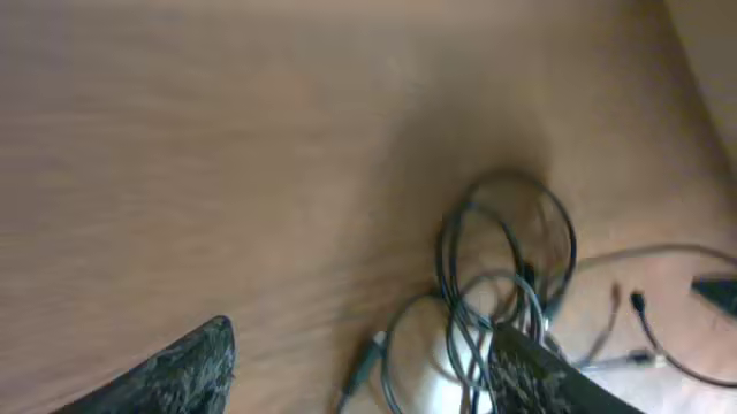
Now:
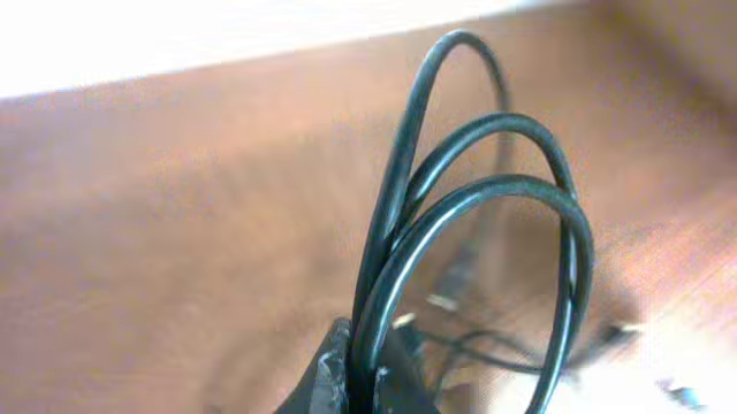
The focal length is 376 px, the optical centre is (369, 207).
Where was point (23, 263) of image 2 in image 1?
[35, 54]
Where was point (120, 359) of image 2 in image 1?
[132, 190]
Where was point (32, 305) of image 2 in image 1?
[42, 103]
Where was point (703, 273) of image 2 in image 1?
[641, 277]
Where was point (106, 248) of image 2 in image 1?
[132, 72]
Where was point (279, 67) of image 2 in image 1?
out of view
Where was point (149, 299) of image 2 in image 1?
[171, 140]
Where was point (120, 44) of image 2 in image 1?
out of view
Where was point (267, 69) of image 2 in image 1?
out of view
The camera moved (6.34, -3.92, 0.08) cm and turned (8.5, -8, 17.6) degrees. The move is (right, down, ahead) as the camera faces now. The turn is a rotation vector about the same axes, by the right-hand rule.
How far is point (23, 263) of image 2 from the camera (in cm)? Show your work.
Match in image 1: (35, 54)
Lens distortion: small
With the camera's turn undone = (35, 54) rotated by (-8.5, 8, -17.6) degrees = (108, 212)
Shift in x = 108 - 23 = 85 px
Pixels from centre = 108 - 369 = -261 px
Depth = (focal length · move right - pixels from centre · move ahead) / shift = (376 · 6.34 - (-261) · 0.08) / 85 = (2383.84 - (-20.88)) / 85 = 2404.72 / 85 = 28.3 cm
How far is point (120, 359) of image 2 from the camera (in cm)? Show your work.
Match in image 1: (132, 190)
Lens distortion: small
With the camera's turn undone = (132, 190) rotated by (-8.5, 8, -17.6) degrees = (210, 305)
Shift in x = 210 - 120 = 90 px
Pixels from centre = 210 - 369 = -159 px
Depth = (focal length · move right - pixels from centre · move ahead) / shift = (376 · 6.34 - (-159) · 0.08) / 90 = (2383.84 - (-12.72)) / 90 = 2396.56 / 90 = 26.6 cm
